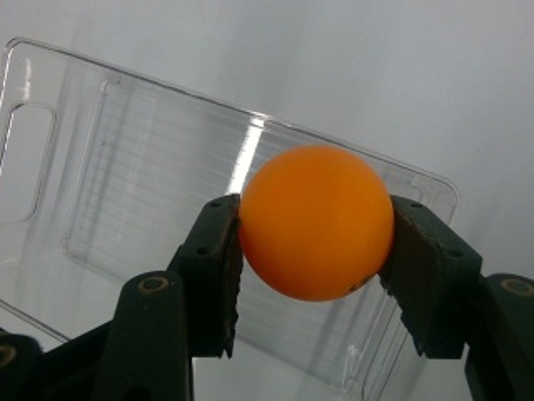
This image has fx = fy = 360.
**Does the orange ball have a width larger than 2 inches?
A) No B) Yes**
A) No

